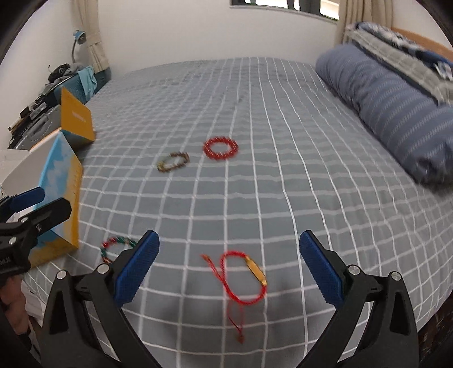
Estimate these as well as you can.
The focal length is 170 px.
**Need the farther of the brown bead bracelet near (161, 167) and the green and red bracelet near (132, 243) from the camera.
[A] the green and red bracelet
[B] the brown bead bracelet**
[B]

